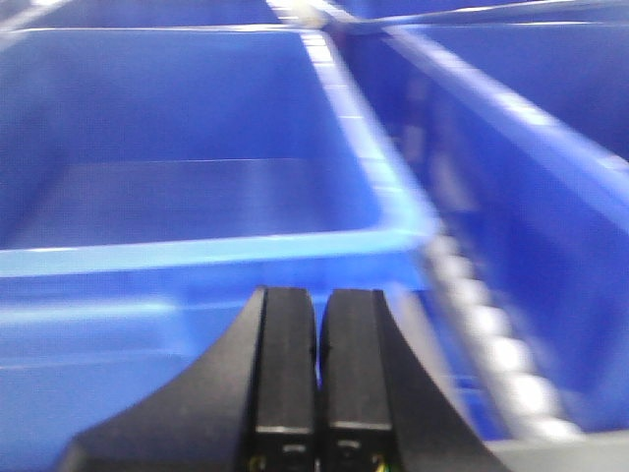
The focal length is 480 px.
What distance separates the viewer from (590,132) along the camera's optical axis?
2.130 feet

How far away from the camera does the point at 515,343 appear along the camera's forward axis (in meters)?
0.364

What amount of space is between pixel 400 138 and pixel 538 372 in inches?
12.84

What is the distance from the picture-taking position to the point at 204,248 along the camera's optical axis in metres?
0.203

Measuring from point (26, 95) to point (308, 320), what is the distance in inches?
19.79

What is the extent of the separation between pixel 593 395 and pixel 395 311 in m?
0.142

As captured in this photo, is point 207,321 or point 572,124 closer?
point 207,321

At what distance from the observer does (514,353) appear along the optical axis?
356 mm

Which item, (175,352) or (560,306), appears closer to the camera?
(175,352)

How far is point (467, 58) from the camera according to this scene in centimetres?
60.3

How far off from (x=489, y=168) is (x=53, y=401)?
329 mm

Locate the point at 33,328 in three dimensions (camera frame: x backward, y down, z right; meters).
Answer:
(-0.207, 0.049, -0.114)

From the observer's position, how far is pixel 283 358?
90mm

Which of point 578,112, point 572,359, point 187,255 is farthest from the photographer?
point 578,112

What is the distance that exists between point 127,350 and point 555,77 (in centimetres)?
60.5

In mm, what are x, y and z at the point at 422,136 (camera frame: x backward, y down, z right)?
(-530, -85, 130)

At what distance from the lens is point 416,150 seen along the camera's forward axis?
55.5 cm

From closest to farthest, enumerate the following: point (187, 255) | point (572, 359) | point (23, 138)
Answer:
point (187, 255) → point (572, 359) → point (23, 138)

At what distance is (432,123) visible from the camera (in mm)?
492

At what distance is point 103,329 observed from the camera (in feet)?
0.698

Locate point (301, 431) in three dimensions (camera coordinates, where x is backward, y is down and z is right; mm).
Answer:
(-75, 33, 0)

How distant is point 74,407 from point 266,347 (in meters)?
0.196

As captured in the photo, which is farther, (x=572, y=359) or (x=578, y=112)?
(x=578, y=112)
